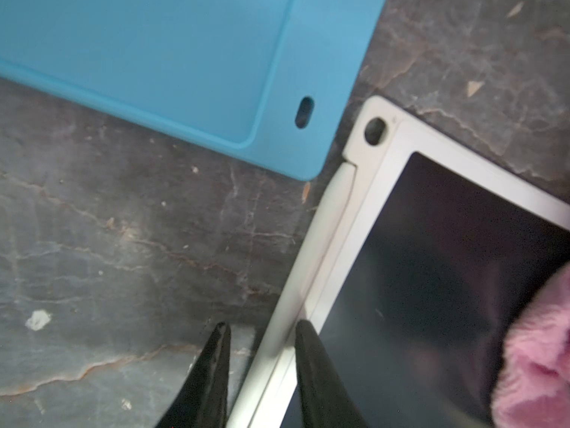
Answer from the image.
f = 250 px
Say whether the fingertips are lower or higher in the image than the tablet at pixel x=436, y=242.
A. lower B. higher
A. lower
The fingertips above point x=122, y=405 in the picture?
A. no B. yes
B. yes
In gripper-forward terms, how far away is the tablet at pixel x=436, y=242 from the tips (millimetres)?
14 millimetres
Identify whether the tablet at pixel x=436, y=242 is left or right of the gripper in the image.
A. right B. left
A. right
